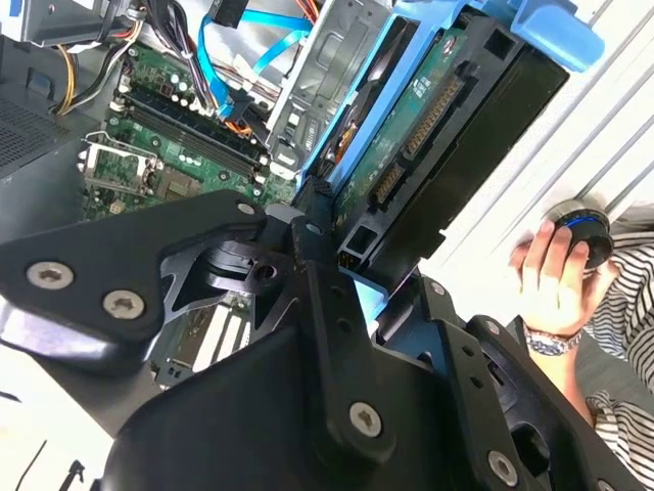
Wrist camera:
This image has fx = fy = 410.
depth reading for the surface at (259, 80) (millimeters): 336
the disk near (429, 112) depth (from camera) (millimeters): 104
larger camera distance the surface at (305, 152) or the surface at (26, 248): surface at (305, 152)
